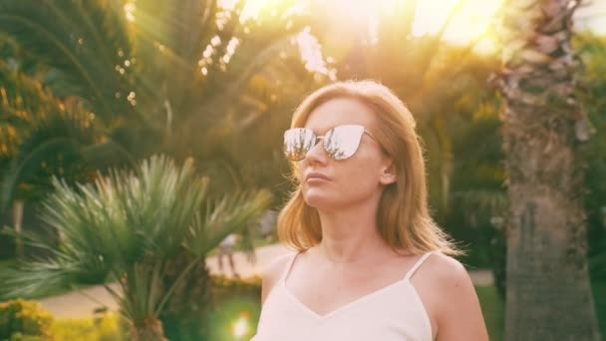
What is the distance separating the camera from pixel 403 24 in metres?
10.5

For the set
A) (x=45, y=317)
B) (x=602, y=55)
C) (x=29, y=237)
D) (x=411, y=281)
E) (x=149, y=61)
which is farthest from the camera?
(x=602, y=55)

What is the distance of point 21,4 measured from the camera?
352 inches

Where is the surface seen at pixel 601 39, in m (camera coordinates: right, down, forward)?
(6.67, -2.93, 18.11)

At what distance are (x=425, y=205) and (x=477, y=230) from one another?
47.7 feet

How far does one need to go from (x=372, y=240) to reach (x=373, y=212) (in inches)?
2.8

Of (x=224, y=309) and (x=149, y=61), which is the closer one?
(x=149, y=61)

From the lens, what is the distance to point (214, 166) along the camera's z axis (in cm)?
1021

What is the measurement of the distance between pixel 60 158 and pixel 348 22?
13.5ft

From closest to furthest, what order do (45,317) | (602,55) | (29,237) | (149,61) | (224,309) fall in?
1. (29,237)
2. (45,317)
3. (149,61)
4. (224,309)
5. (602,55)

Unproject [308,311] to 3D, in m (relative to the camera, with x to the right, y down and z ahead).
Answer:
(0.01, 0.35, 2.00)

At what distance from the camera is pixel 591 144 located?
42.9 feet

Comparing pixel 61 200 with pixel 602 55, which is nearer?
pixel 61 200

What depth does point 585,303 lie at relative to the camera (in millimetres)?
5289

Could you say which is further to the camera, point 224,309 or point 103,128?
point 224,309

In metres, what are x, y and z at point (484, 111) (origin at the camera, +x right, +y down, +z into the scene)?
(3.00, -0.98, 13.35)

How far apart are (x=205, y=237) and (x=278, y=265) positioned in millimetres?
4092

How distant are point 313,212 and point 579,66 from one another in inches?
154

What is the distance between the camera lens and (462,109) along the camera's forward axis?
13.9 m

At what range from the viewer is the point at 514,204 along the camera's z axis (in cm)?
549

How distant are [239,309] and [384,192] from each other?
32.3 feet

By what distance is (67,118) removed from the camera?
9.86 meters

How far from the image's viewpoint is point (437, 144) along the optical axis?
1076 cm
